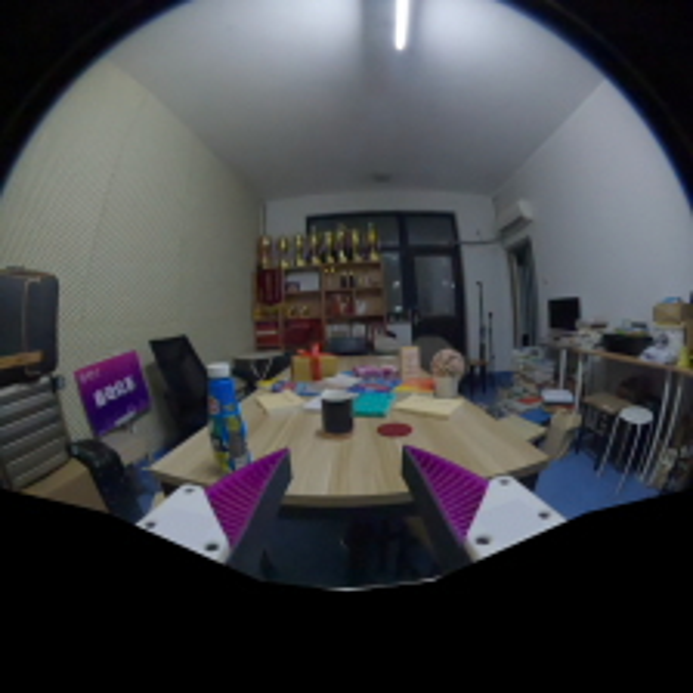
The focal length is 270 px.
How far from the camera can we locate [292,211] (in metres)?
3.70

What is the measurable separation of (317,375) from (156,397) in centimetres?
141.3

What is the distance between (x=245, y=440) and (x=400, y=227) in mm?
3914

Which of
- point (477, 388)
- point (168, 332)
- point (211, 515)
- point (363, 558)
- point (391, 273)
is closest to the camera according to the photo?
point (211, 515)

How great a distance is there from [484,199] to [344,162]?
2407 millimetres

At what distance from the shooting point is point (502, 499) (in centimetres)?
7.6

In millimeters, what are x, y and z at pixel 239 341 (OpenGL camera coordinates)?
(-1355, 39, -3196)

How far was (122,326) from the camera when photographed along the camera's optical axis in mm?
1317

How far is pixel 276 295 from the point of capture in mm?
3675

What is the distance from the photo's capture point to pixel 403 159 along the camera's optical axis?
2678 millimetres

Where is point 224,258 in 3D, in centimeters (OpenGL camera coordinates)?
(-140.6, 98.4, -273.1)

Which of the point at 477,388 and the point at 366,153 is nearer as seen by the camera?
the point at 366,153

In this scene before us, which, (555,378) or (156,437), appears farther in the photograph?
(555,378)

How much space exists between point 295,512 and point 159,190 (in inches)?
92.28

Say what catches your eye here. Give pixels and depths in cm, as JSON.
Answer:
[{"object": "small dark cup", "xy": [338, 409], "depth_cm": 62.4}, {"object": "wooden table", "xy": [341, 459], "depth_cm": 52.9}, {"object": "blue bottle", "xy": [227, 419], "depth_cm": 42.5}]

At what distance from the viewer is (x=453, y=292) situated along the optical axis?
3781 millimetres

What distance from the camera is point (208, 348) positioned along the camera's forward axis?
8.149 feet

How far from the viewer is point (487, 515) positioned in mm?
70
